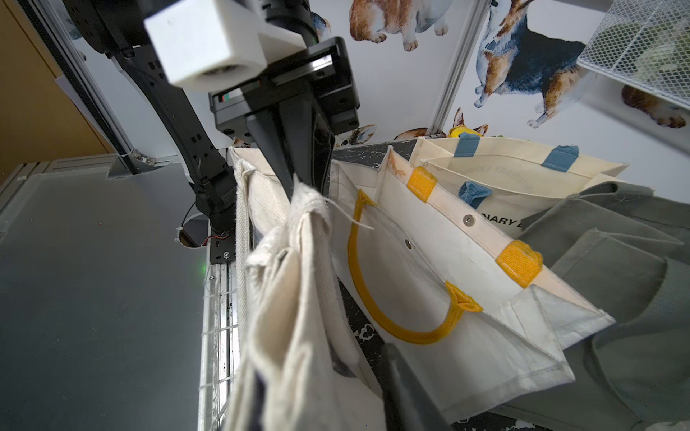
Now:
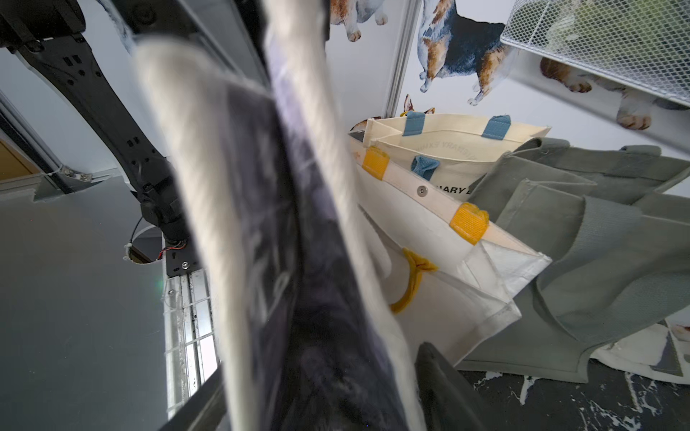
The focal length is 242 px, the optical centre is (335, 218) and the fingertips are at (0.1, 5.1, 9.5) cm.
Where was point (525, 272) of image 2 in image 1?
[580, 328]
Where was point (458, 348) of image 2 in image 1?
[494, 393]
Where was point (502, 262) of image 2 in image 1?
[554, 312]
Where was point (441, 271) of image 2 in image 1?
[485, 313]
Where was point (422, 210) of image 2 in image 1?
[466, 240]
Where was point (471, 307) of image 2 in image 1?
[515, 355]
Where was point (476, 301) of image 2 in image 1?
[521, 351]
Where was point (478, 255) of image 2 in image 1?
[528, 300]
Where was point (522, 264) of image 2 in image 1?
[577, 319]
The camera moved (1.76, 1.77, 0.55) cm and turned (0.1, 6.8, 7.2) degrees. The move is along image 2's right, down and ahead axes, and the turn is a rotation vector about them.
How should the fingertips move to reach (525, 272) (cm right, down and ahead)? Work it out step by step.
In image 1: (580, 328)
Lens distortion: small, but non-square pixels can throw off triangulation
Estimated depth ≈ 25.1 cm
Right of the camera ≈ 19.8 cm
Down from the camera ≈ 5.3 cm
From the fingertips = (right, down, depth) - fingertips = (19.8, 5.3, 25.1) - (0.1, 5.1, 9.5) = (19.7, 0.2, 15.6) cm
Between the fingers? no
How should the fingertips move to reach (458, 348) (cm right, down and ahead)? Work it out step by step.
In image 1: (494, 393)
Lens distortion: small, but non-square pixels can throw off triangulation
Estimated depth ≈ 25.5 cm
Right of the camera ≈ 13.0 cm
Down from the camera ≈ 12.8 cm
From the fingertips = (right, down, depth) - fingertips = (13.0, 12.8, 25.5) - (0.1, 5.1, 9.5) = (12.9, 7.7, 16.0) cm
Between the fingers? no
